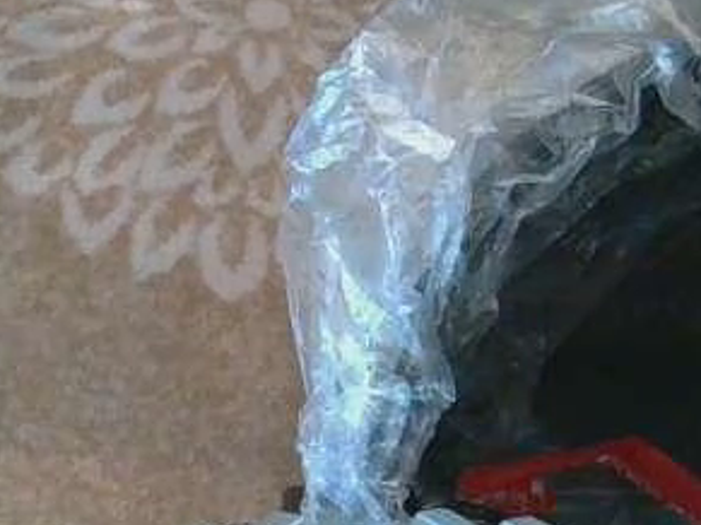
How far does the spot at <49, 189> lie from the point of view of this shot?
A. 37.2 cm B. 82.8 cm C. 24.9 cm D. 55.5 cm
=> D. 55.5 cm
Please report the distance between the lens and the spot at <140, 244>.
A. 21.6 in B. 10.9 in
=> A. 21.6 in
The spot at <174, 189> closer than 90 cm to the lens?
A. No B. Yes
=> B. Yes
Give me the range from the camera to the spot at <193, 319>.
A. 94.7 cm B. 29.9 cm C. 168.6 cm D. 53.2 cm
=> D. 53.2 cm
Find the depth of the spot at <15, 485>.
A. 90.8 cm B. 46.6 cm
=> B. 46.6 cm
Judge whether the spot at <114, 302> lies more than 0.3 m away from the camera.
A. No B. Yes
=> B. Yes
